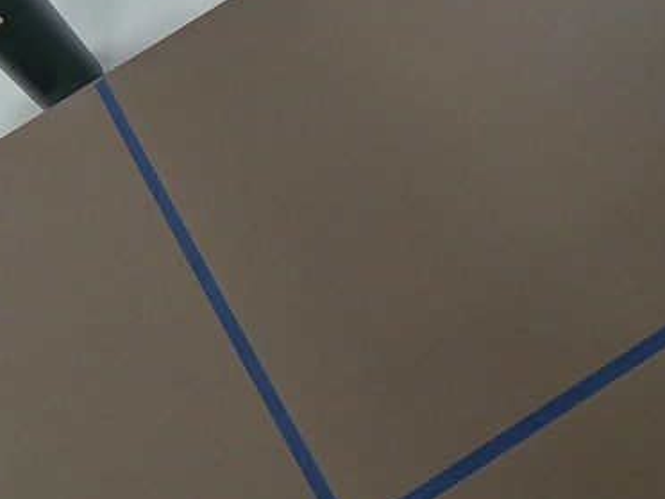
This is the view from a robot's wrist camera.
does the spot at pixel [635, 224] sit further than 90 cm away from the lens No.
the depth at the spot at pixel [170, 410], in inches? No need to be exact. 22 in.
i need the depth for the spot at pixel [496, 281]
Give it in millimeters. 546 mm.
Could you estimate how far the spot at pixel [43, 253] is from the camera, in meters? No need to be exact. 0.61 m.
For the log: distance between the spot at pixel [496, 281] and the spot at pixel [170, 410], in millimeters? 229 mm.
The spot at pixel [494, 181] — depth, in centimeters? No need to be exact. 57 cm.
